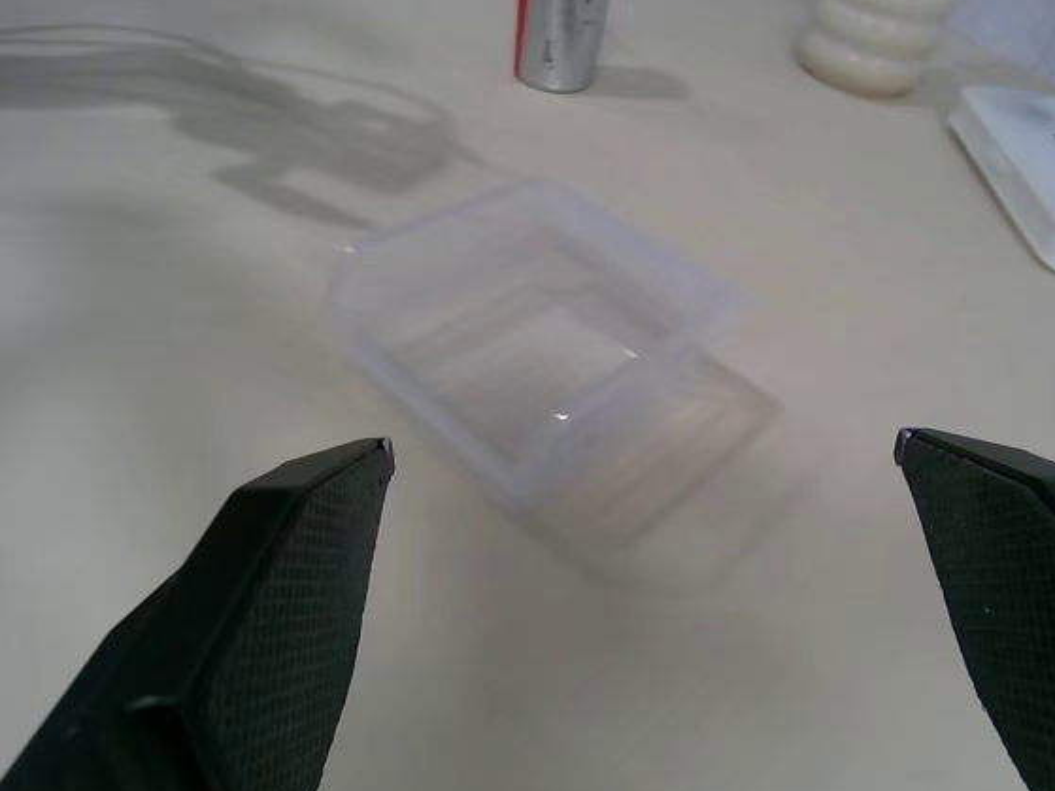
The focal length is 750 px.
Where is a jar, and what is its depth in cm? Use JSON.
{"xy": [565, 10], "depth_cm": 43.1}
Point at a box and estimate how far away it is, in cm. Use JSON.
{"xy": [538, 365], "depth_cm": 27.7}
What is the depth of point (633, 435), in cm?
26.1
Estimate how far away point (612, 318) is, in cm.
30.4
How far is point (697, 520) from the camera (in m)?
0.238
